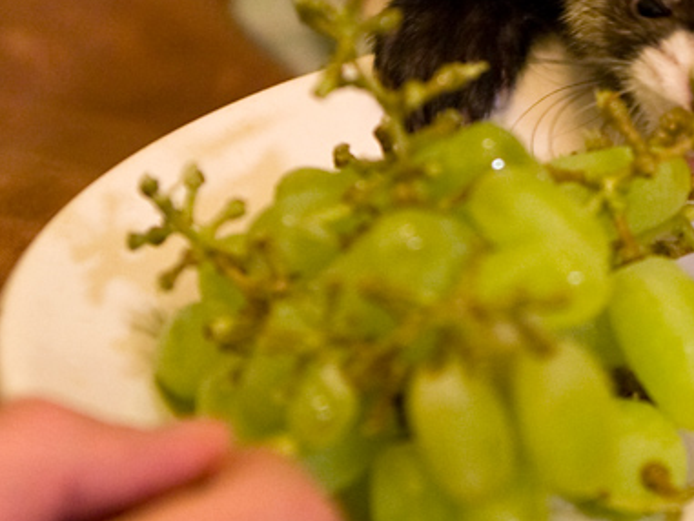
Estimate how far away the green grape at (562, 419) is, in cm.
32.3
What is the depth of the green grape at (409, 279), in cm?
33.0
